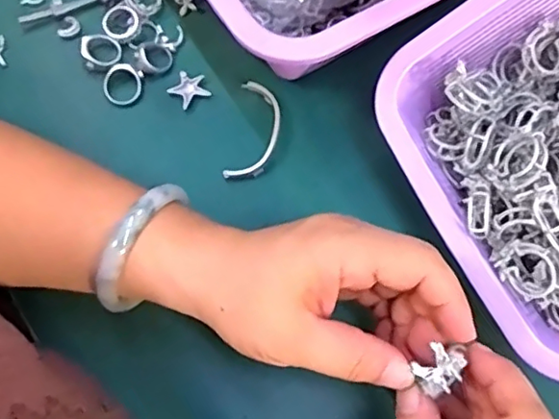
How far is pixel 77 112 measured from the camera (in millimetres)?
365

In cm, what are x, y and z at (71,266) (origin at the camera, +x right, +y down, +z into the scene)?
(-10.1, 2.8, 28.6)

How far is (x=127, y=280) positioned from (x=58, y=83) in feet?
0.538

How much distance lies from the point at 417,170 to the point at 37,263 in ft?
0.646

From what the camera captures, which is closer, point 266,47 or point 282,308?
point 282,308

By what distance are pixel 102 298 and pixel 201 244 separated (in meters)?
0.056

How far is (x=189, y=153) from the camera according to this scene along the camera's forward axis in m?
0.358

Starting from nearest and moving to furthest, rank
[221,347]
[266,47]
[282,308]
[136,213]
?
1. [282,308]
2. [136,213]
3. [266,47]
4. [221,347]

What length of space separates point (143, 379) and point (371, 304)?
0.133m

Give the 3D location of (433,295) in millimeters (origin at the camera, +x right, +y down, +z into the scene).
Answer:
(63, 35, 243)

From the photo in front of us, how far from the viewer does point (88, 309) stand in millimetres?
322

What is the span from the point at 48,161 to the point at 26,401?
0.117m

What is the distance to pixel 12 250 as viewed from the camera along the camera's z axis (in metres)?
0.277

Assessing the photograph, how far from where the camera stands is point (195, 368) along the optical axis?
0.331 meters

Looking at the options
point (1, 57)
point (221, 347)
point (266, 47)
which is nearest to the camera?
point (266, 47)

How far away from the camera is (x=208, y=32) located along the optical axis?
38.8 cm

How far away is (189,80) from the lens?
1.219ft

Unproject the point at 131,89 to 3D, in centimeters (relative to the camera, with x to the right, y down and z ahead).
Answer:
(-9.3, -7.5, 37.0)

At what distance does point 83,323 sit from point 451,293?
196mm

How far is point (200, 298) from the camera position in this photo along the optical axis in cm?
25.7

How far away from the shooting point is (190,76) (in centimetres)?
37.4

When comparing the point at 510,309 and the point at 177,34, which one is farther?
the point at 177,34

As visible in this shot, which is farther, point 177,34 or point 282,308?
point 177,34
